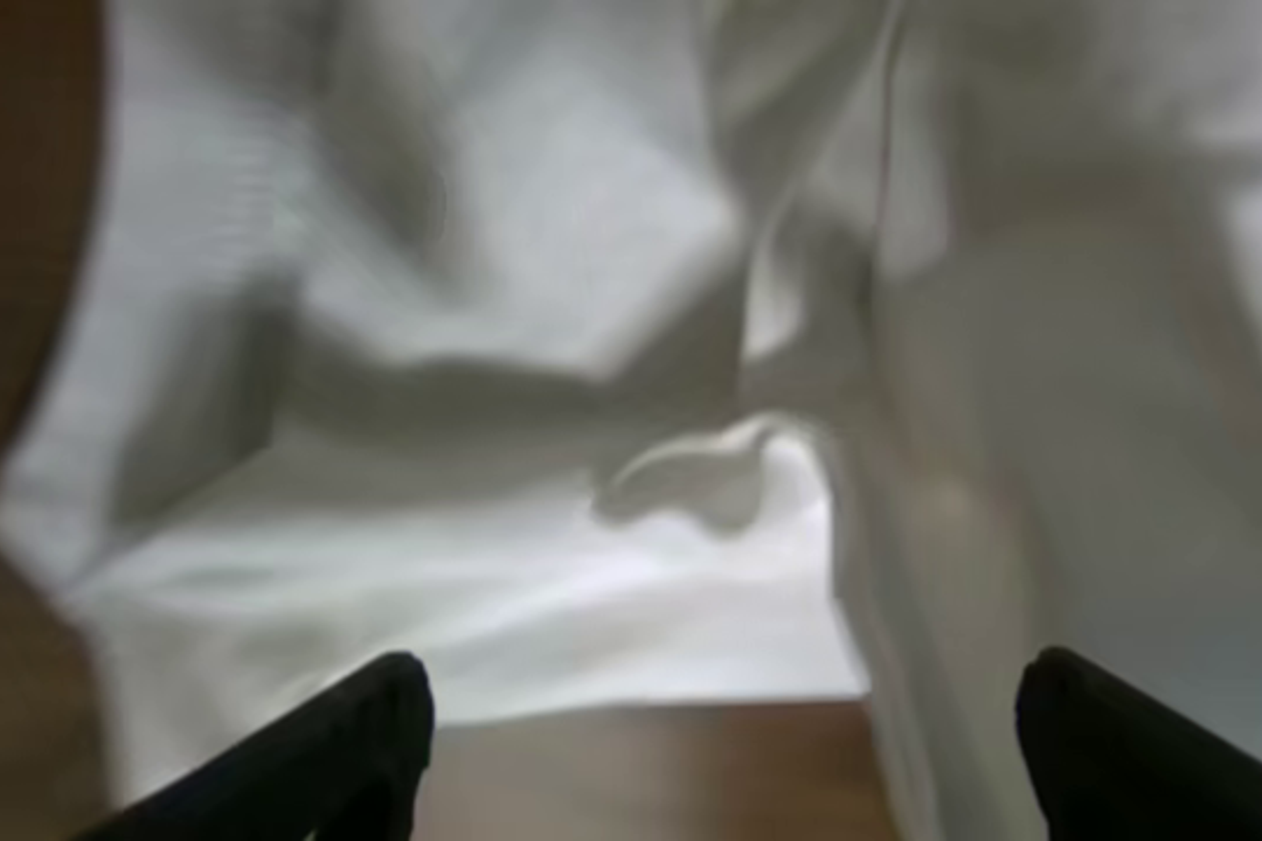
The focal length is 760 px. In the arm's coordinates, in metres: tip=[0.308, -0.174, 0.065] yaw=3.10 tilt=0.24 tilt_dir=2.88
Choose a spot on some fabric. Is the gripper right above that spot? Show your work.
Fabric: at (632, 314)
Spot straight below the gripper: (647, 442)
Gap right in the picture ≈ -0.001 m
Gap up in the picture ≈ 0.025 m
Picture right, in the arm's axes = (cos(yaw), sin(yaw)) = (cos(3.10), sin(3.10)) = (-0.999, 0.042)
Picture up, in the arm's axes = (-sin(yaw), cos(yaw)) = (-0.042, -0.999)
Move = gap right × picture right + gap up × picture up = -0.001 × (-0.999, 0.042) + 0.025 × (-0.042, -0.999) = (0.000, -0.025) m
Goal = tip + move = (0.308, -0.174) + (0.000, -0.025) = (0.308, -0.199) m
Length of the move = √(0.000² + (-0.025)²) = 0.025 m
Lined up (within 0.02 m)? 0.025 ≥ 0.02, so no
